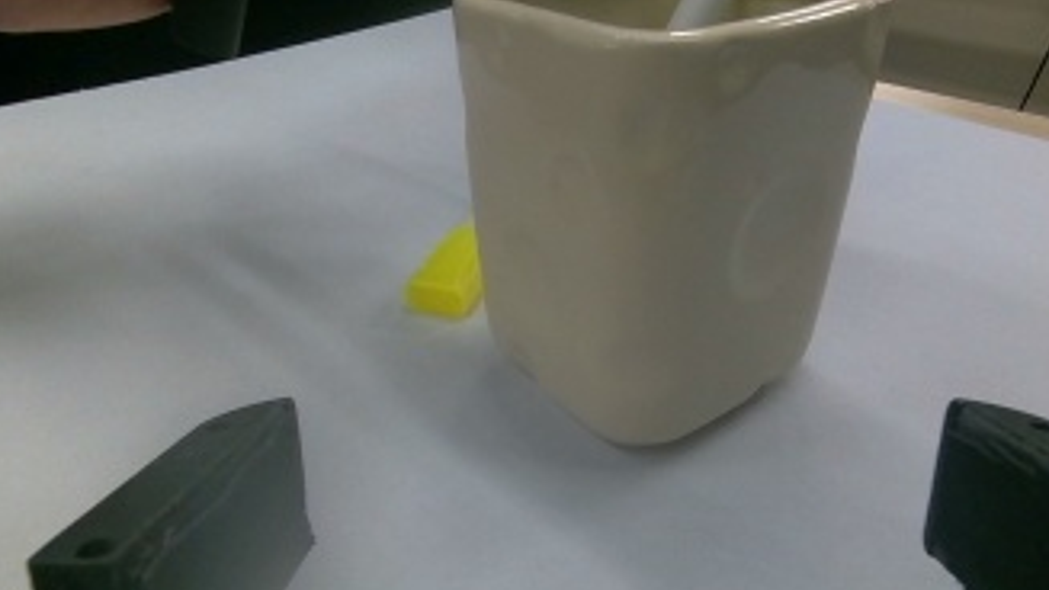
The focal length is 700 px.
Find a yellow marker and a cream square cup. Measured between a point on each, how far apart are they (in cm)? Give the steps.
Yellow marker: pixel (444, 283), depth ≈ 24.2 cm
Cream square cup: pixel (662, 139), depth ≈ 13.2 cm
Difference in the image plane ≈ 5.9 cm
Depth difference = 24.2 − 13.2 = 11.0 cm
Total distance = √(difference in the image plane² + depth difference²) = √(5.9² + 11.0²) = 12.5 cm
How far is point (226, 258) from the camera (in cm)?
28.9
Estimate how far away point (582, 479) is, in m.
0.186
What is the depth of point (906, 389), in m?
0.209
